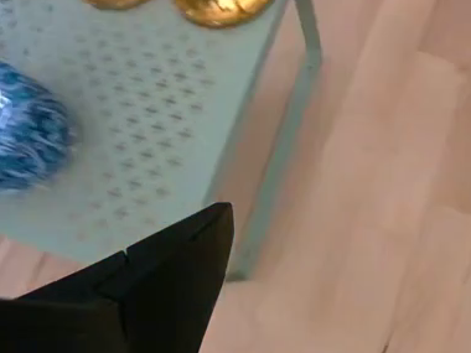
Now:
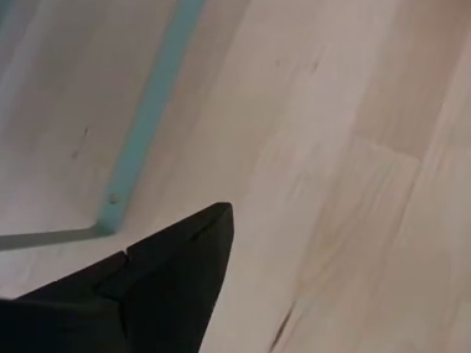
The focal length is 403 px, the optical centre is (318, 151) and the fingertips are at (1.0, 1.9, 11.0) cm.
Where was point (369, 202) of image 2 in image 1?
[445, 254]
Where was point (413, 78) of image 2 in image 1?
out of view
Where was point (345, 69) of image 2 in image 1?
[419, 154]
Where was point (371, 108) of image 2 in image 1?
[441, 182]
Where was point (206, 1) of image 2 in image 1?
[310, 101]
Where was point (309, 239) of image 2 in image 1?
[399, 285]
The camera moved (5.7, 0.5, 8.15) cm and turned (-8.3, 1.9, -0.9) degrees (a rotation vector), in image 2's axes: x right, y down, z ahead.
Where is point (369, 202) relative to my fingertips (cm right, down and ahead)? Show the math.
Same point in image 1: (445, 254)
Lens distortion: small
Without the rotation = (445, 254) rotated by (8.3, -1.9, 0.9) degrees = (426, 195)
Shift in x = 426 - 369 = 57 px
Pixels from centre = 426 - 318 = 108 px
Depth = (focal length * move right - pixels from centre * move ahead) / shift = (403 * 5.7 - 108 * 8.15) / 57 = (2297.1 - 880.2) / 57 = 1416.9 / 57 = 24.9 cm
Right of the camera = (x - centre x) * depth / focal length = (369 - 318) * 24.9 / 403 = 3.2 cm
Down from the camera = (y - centre y) * depth / focal length = (202 - 151) * 24.9 / 403 = 3.2 cm
From the fingertips = (right, down, depth) - fingertips = (3.2, 3.2, 24.9) - (1.0, 1.9, 11.0) = (2.2, 1.3, 13.9) cm
Between the fingers? no
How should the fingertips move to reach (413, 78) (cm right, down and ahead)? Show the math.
Same point in image 1: out of view, so can't triangulate
Estimated depth: about 25.4 cm
Right of the camera = (x - centre x) * depth / focal length = (413 - 318) * 25.4 / 403 = 6.0 cm
Down from the camera = (y - centre y) * depth / focal length = (78 - 151) * 25.4 / 403 = -4.6 cm
From the fingertips = (right, down, depth) - fingertips = (6.0, -4.6, 25.4) - (1.0, 1.9, 11.0) = (5.0, -6.5, 14.4) cm
Between the fingers? no
